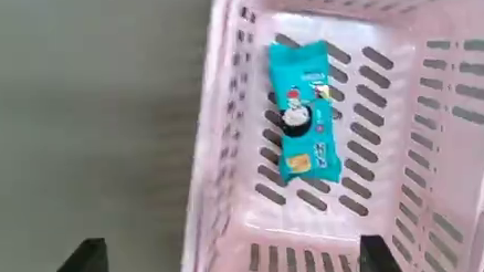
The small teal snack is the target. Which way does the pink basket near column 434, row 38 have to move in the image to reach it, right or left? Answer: left
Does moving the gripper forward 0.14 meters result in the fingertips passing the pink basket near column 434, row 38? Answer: no
